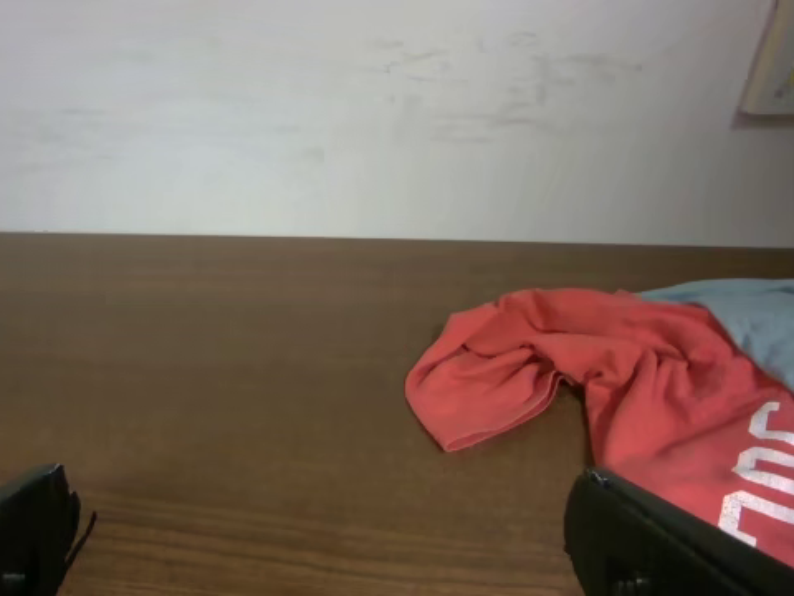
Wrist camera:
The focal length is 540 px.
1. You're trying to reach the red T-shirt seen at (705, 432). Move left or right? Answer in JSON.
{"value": "right"}
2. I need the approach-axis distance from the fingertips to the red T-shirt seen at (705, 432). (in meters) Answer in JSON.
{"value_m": 0.175}
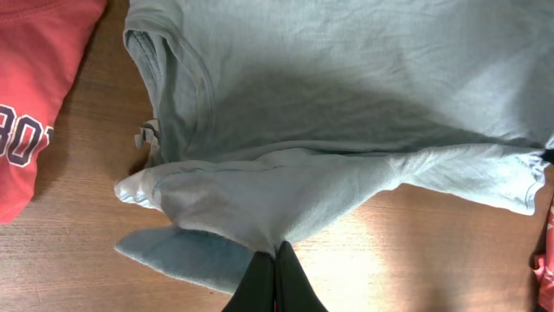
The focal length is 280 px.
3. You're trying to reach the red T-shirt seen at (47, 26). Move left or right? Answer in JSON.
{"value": "left"}
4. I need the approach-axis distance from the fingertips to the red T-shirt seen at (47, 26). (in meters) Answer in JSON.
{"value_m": 0.176}
